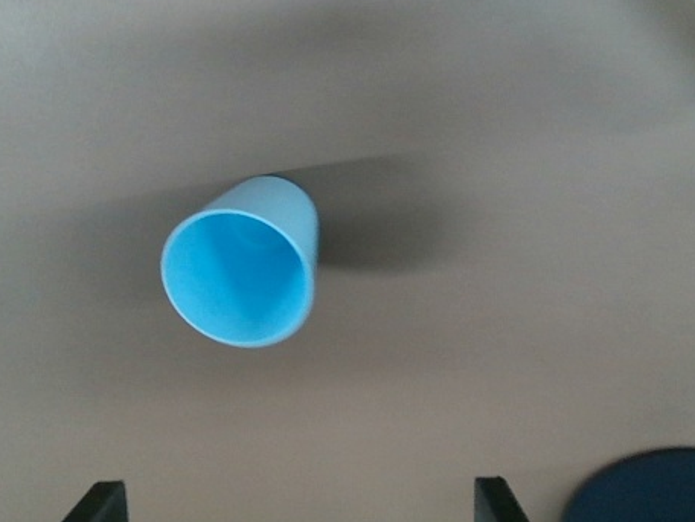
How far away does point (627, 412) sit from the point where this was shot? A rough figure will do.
Roughly 400 millimeters from the viewpoint.
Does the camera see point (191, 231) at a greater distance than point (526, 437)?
no
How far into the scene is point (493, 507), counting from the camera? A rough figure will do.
It's about 131 millimeters away.
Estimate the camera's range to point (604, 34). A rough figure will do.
Maybe 300 millimeters.
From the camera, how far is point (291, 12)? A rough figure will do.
311 millimeters.
